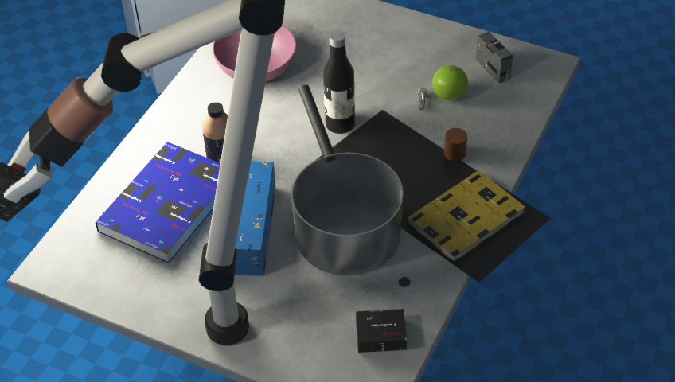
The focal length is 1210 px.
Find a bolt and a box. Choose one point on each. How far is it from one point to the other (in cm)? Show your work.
Bolt: pixel (422, 95), depth ≈ 246.6 cm
Box: pixel (493, 56), depth ≈ 248.1 cm
Gap in the image plane ≈ 16.8 cm
Depth gap = 248.1 − 246.6 = 1.5 cm
Distance = √(gap in the image plane² + depth gap²) = √(16.8² + 1.5²) = 16.9 cm
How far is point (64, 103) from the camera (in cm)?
175.2
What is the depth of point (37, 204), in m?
3.246
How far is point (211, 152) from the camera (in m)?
2.333
